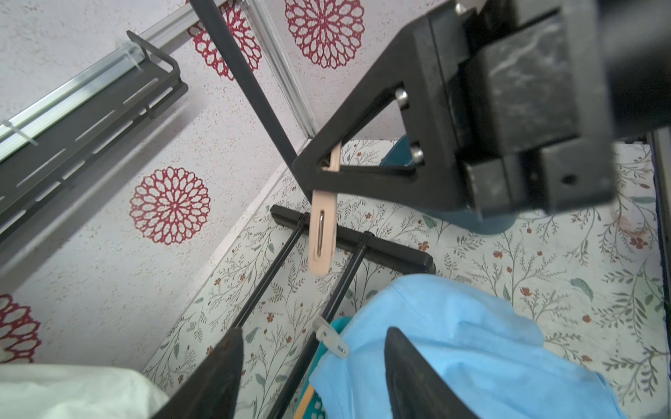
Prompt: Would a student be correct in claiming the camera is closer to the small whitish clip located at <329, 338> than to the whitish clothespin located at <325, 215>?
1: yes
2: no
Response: 2

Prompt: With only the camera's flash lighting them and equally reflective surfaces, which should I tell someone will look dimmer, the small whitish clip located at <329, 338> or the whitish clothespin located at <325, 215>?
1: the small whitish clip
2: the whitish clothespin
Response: 1

